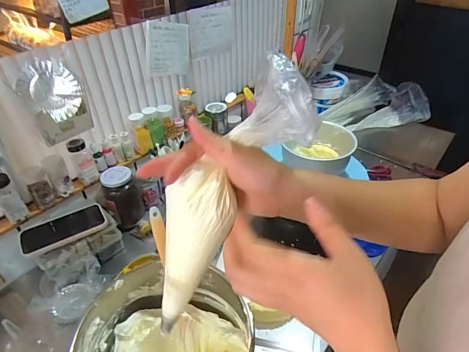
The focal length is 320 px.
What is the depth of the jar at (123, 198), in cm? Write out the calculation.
Edges: (106, 170), (133, 228)
True size ≈ 16.2 cm
Size in pixels = √((133 − 106)² + (228 − 170)²) = 64 px
Distance = focal length × true size ÷ size in pixels = 320 × 16.2 ÷ 64 = 81.0 cm
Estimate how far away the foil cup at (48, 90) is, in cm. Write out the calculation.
Edges: (14, 89), (83, 89)
True size ≈ 13.3 cm
Size in pixels = 83 − 14 = 69 px
Distance = focal length × true size ÷ size in pixels = 320 × 13.3 ÷ 69 = 61.7 cm
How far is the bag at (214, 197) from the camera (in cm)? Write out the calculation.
Edges: (311, 96), (162, 297)
True size ≈ 24.6 cm
Size in pixels = √((311 − 162)² + (297 − 96)²) = 250 px
Distance = focal length × true size ÷ size in pixels = 320 × 24.6 ÷ 250 = 31.5 cm
